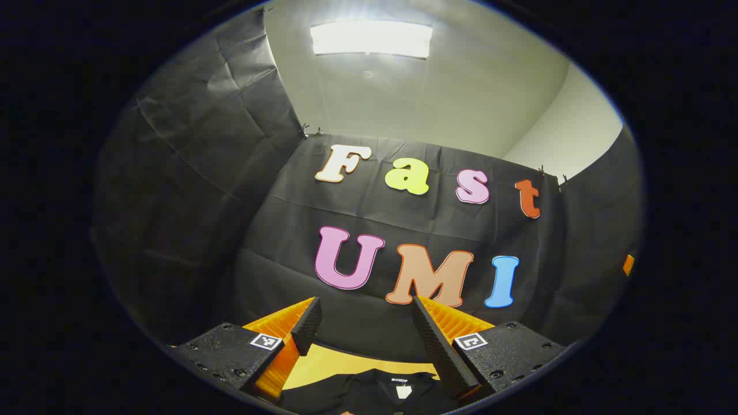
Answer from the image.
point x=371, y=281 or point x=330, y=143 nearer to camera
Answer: Point x=371, y=281
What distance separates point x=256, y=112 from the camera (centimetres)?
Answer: 68.2 centimetres
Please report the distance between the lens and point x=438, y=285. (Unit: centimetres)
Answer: 62.4 centimetres
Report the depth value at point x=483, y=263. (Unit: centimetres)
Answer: 63.8 centimetres
